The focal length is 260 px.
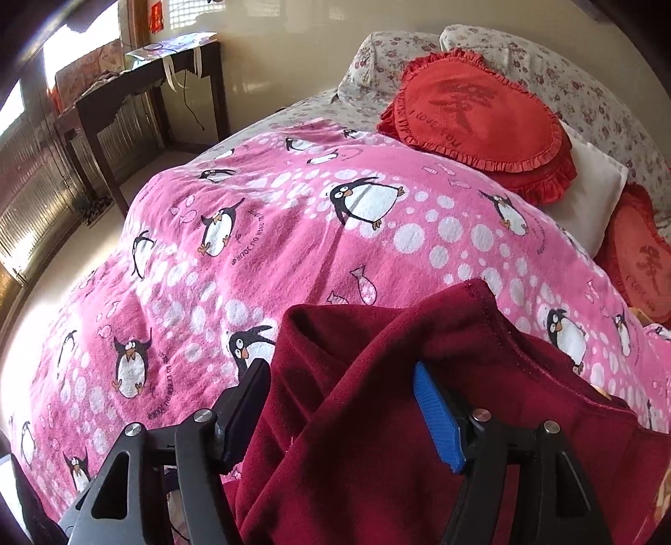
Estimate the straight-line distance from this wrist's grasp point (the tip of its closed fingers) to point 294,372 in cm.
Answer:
2.4

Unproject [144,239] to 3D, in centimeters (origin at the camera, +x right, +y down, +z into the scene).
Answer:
(-19.9, -6.0, 20.8)

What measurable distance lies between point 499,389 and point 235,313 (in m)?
0.162

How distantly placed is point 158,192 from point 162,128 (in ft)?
6.727

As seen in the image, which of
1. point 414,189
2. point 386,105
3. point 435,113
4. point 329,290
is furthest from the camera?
point 386,105

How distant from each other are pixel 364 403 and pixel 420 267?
0.284 ft

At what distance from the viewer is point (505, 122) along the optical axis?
306 mm

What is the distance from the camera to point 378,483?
0.315 ft

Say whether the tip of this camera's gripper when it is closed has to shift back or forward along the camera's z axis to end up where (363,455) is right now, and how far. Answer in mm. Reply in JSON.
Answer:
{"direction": "back", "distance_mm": 28}

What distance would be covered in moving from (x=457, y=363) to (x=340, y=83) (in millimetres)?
803

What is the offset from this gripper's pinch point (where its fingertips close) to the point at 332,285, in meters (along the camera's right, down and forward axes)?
(-0.004, -0.044, 0.025)

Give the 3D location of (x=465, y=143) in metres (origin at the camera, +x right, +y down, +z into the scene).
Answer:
(0.225, -0.270, 0.354)

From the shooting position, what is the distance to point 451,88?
0.348 metres

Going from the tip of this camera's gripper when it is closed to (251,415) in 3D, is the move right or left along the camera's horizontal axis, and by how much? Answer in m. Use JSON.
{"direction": "left", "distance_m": 0.033}

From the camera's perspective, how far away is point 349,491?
96 mm

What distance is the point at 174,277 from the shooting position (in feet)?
0.582

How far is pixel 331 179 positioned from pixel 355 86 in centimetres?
60.4

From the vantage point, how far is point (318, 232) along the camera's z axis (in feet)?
0.555

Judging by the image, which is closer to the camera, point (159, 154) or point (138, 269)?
point (138, 269)

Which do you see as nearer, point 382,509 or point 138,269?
point 382,509

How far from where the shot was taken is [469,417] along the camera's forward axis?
0.070 m

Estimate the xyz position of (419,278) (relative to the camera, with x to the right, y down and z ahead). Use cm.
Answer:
(4.8, -1.1, 14.8)

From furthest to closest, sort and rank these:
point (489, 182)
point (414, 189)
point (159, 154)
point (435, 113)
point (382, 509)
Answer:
point (159, 154) → point (435, 113) → point (489, 182) → point (414, 189) → point (382, 509)

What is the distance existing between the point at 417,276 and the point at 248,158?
0.933ft

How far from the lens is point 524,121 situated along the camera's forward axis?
0.941ft

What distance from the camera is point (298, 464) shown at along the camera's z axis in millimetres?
97

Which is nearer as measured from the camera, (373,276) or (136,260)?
(373,276)
